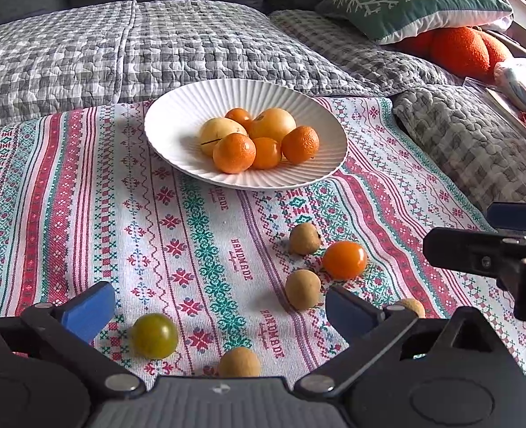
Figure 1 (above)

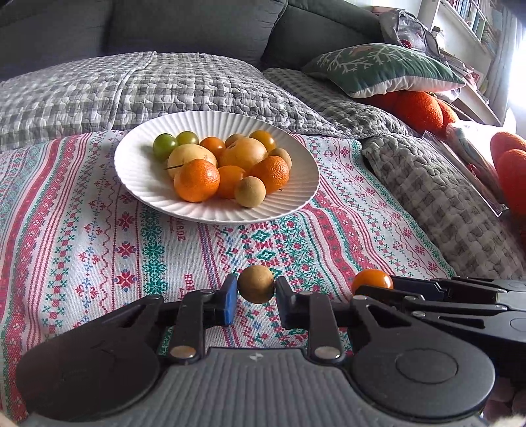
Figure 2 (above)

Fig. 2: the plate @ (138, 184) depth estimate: 18.8 cm
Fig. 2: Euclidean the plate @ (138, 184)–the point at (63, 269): 9.6 cm
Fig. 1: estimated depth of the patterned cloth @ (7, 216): 23.8 cm
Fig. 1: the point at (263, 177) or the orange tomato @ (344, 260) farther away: the point at (263, 177)
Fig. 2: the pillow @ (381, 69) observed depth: 41.0 cm
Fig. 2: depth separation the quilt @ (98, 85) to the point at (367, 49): 17.1 cm
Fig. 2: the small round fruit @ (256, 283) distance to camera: 13.9 cm
